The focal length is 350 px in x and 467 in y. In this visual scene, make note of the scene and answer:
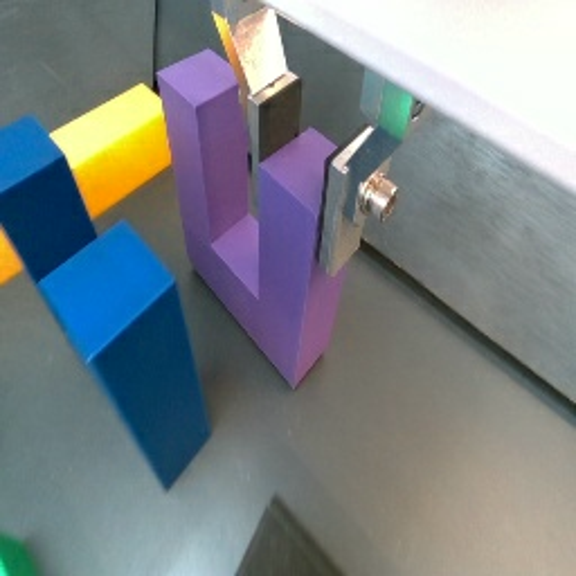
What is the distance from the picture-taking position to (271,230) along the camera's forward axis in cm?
16.8

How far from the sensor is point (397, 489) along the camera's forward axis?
182 mm

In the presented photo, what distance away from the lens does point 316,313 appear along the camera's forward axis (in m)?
0.190

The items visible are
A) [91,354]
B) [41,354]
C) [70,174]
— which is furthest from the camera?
[41,354]

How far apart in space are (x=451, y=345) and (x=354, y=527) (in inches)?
4.28

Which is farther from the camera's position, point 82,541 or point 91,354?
point 82,541

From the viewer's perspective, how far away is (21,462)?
17.8 cm

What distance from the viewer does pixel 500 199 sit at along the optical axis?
8.52 inches

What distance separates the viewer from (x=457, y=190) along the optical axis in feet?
0.743

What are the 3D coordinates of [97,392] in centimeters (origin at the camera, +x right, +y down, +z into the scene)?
(-10.4, 4.3, 19.8)

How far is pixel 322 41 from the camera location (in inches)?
10.38

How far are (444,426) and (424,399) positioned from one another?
0.050 feet

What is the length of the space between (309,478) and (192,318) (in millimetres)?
102

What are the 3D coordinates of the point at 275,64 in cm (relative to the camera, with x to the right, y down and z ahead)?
(-0.2, -7.0, 14.4)

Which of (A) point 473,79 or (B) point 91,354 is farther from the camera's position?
(B) point 91,354

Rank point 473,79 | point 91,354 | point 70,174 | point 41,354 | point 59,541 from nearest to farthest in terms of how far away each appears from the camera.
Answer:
point 473,79 < point 91,354 < point 70,174 < point 59,541 < point 41,354

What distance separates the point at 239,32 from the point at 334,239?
0.068 metres

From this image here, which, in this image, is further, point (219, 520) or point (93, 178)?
point (93, 178)

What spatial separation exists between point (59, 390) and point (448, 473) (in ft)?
0.713

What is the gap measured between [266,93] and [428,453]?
16.1 centimetres

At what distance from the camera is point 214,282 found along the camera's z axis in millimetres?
232

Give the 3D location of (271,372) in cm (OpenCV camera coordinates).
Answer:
(-0.6, 3.7, 21.1)

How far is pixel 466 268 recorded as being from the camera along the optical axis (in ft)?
0.732
